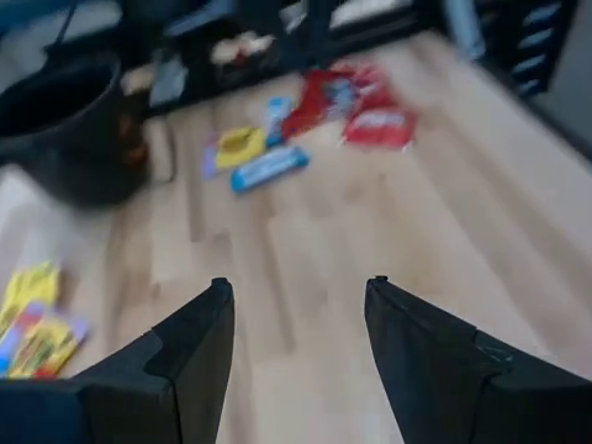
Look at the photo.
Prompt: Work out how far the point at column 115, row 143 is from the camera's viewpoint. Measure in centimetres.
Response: ~44.1 centimetres.

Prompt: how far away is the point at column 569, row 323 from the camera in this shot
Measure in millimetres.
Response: ~315 millimetres.

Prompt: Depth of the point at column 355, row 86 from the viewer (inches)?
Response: ~21.6 inches.

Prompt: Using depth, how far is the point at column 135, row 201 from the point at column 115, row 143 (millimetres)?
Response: ~82 millimetres.

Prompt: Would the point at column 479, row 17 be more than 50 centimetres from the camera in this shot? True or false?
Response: True.

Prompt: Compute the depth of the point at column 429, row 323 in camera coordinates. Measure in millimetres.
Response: ~80 millimetres.

